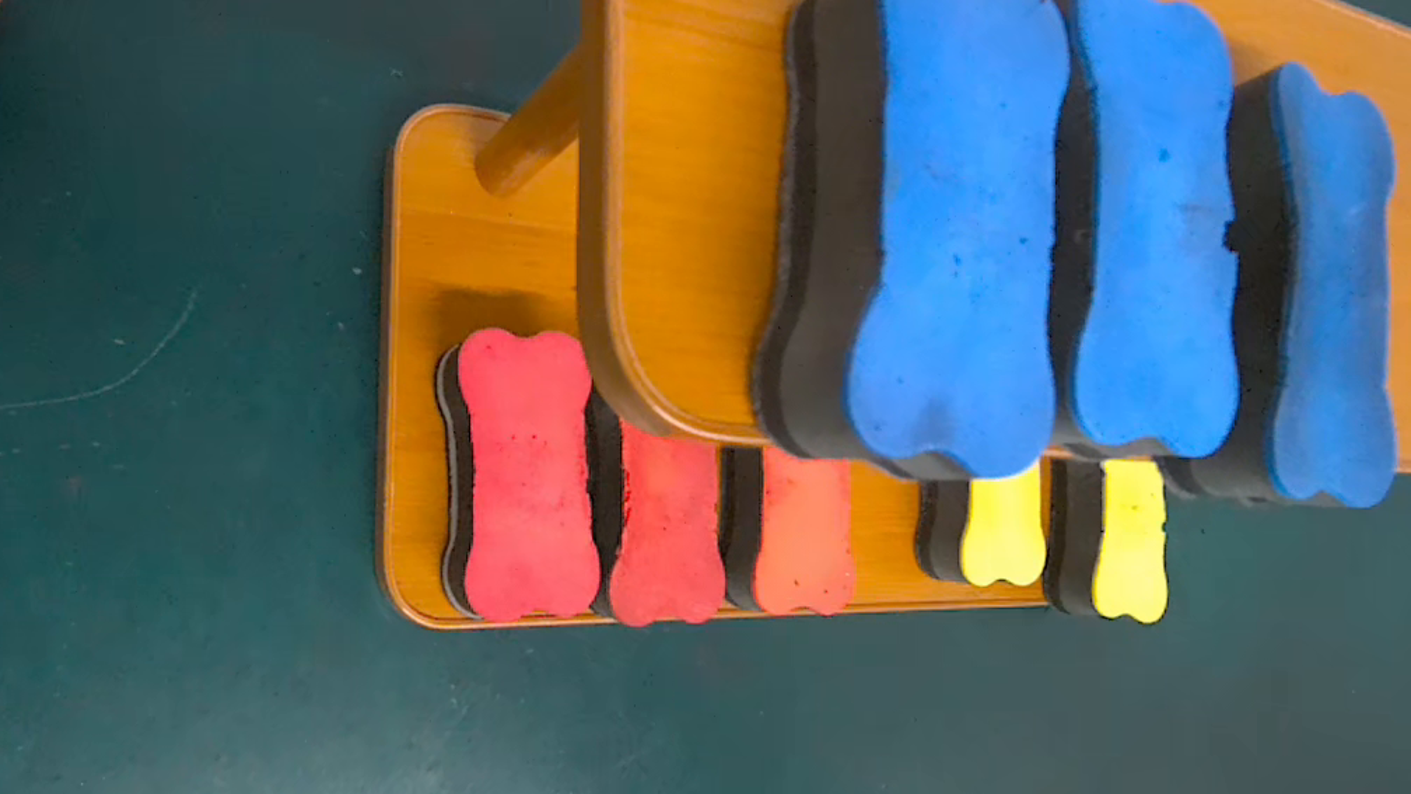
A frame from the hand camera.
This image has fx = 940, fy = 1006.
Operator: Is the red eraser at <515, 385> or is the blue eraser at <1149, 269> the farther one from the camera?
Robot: Ranking the red eraser at <515, 385> and the blue eraser at <1149, 269> by depth, the farther comes out as the red eraser.
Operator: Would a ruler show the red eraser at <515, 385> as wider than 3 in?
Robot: no
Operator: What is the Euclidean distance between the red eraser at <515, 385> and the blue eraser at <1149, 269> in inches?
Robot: Between the red eraser at <515, 385> and the blue eraser at <1149, 269>, the distance is 5.7 in.
